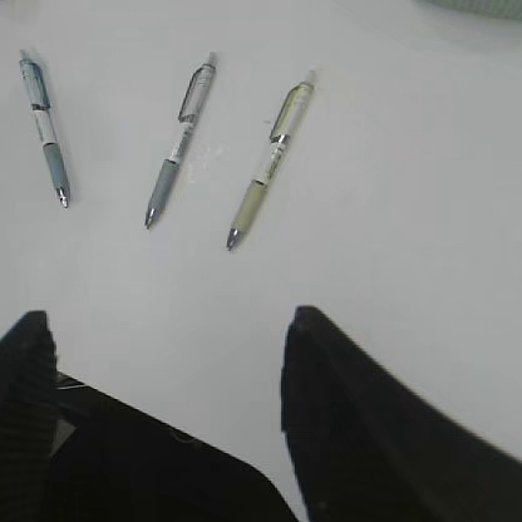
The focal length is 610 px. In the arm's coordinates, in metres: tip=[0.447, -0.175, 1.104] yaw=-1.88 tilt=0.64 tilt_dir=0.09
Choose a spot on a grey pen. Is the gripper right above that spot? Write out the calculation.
Grey pen: at (203, 75)
Spot straight below the gripper: (287, 302)
Gap right in the picture: about -0.057 m
Gap up in the picture: about 0.175 m
Picture right, in the arm's axes = (cos(yaw), sin(yaw)) = (cos(-1.88), sin(-1.88)) = (-0.304, -0.953)
Picture up, in the arm's axes = (-sin(yaw), cos(yaw)) = (0.953, -0.304)
Move = gap right * picture right + gap up * picture up = -0.057 * (-0.304, -0.953) + 0.175 * (0.953, -0.304) = (0.184, 0.001) m
Target = tip + move = (0.447, -0.175) + (0.184, 0.001) = (0.631, -0.174) m
Distance to move = sqrt(0.184^2 + 0.001^2) = 0.184 m
Lined up (within 0.02 m)? 0.184 >= 0.02, so no
